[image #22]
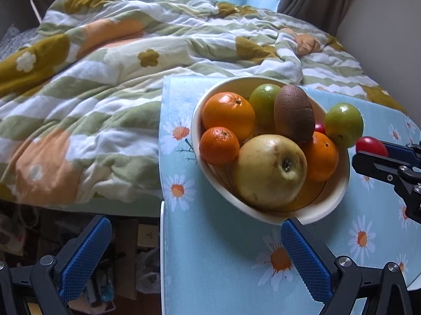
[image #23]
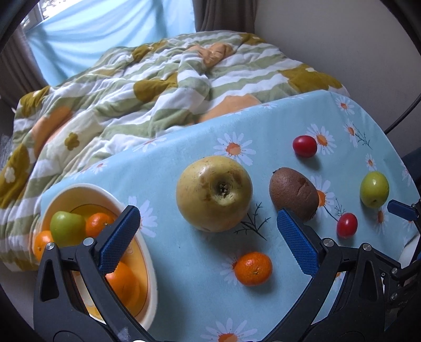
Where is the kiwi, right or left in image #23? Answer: right
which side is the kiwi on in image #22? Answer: right
